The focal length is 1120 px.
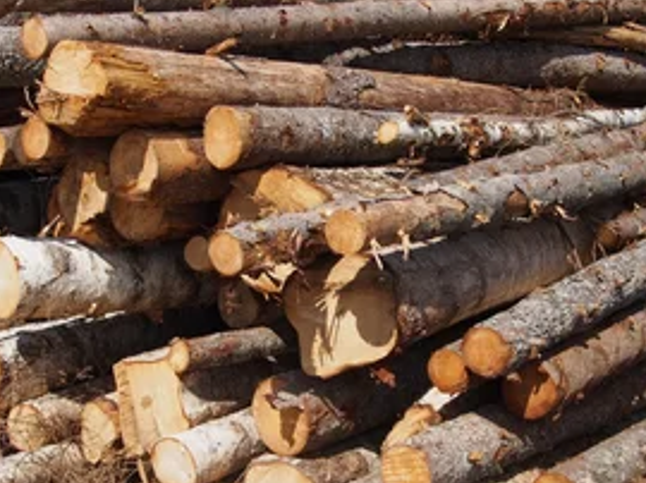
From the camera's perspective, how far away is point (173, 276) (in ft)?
19.6

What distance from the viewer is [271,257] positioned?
15.5 feet

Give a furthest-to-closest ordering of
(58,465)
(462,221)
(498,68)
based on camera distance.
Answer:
(498,68) > (58,465) > (462,221)

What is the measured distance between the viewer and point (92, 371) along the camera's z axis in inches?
252

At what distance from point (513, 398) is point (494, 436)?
0.20 metres

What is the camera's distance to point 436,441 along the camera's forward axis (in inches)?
193

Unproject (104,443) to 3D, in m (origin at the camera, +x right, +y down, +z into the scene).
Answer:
(-1.17, 1.08, 5.91)

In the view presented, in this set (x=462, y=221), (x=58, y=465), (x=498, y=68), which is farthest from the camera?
(x=498, y=68)

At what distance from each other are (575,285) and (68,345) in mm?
2862

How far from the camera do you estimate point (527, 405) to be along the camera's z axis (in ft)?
16.5

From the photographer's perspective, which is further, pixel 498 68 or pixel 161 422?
pixel 498 68

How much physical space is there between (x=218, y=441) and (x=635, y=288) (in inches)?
84.0

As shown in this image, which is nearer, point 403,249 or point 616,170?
point 403,249

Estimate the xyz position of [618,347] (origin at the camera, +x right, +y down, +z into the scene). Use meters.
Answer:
(1.38, 0.50, 5.25)

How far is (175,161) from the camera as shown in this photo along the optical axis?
5189 mm

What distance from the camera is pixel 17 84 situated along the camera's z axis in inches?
226

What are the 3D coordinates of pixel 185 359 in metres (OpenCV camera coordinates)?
(-0.67, 0.58, 5.45)

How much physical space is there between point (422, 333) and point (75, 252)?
1827mm

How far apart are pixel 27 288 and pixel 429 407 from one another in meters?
1.99

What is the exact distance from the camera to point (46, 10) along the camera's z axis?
5.85 meters

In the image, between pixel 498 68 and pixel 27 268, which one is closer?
pixel 27 268

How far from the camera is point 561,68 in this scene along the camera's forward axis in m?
7.56

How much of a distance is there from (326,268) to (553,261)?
1339mm
